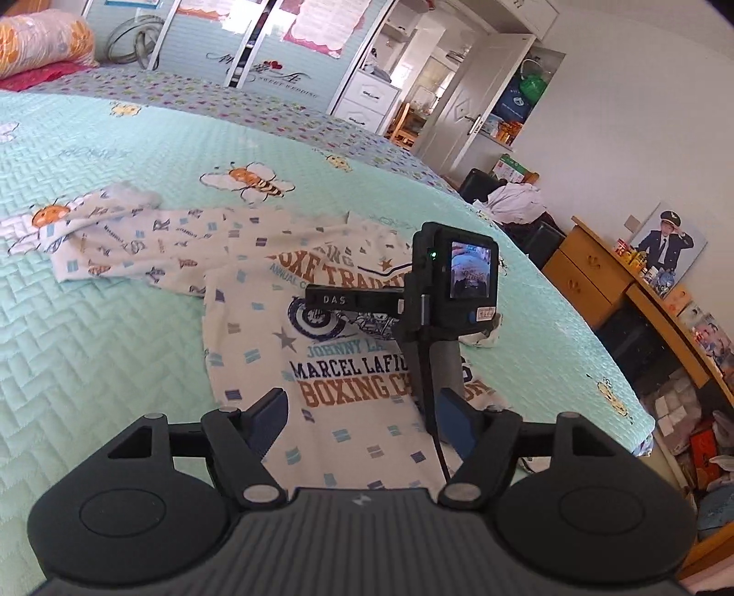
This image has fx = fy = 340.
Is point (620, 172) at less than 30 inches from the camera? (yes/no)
No
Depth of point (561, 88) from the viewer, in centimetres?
It's 188.4 centimetres away.
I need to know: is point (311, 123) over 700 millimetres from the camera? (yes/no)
Yes
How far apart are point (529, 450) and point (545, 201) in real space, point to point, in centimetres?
Estimated: 233.2 centimetres.
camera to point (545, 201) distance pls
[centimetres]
Approximately 194.7 centimetres.
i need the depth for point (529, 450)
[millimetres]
85 millimetres from the camera.
